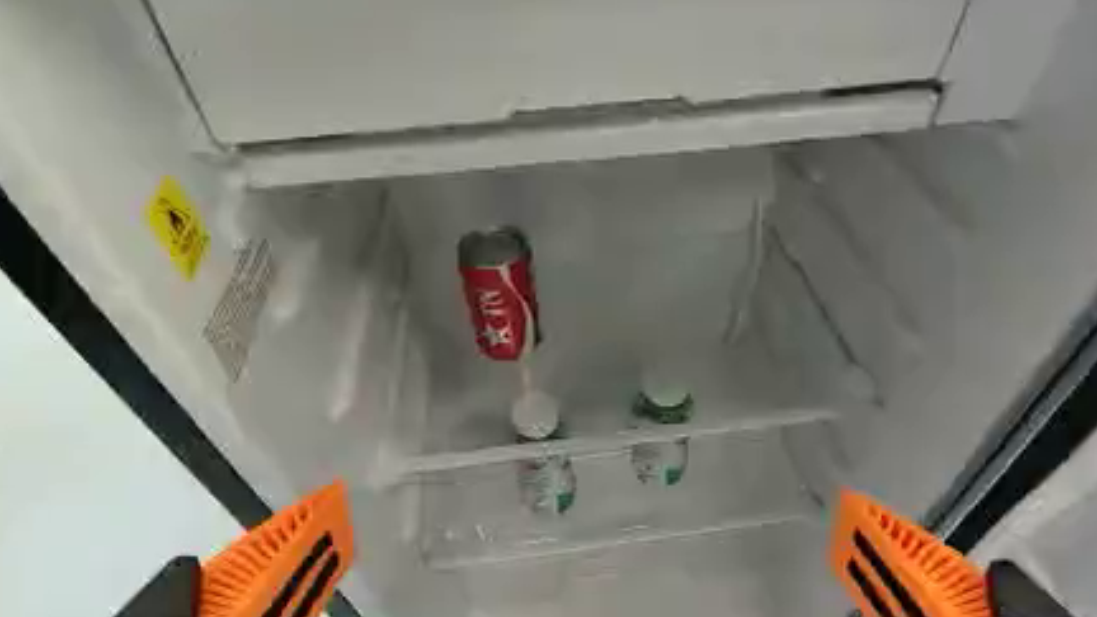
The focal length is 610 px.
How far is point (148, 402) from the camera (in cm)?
25.5
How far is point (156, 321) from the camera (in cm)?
23.0
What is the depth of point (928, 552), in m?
0.146
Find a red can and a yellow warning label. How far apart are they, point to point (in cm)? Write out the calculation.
Red can: at (493, 260), depth ≈ 46.4 cm
Yellow warning label: at (173, 217), depth ≈ 24.3 cm
Offset in the image plane ≈ 9.3 cm
Depth offset = 46.4 − 24.3 = 22.1 cm
Straight-line distance = √(offset in the image plane² + depth offset²) = √(9.3² + 22.1²) = 24.0 cm
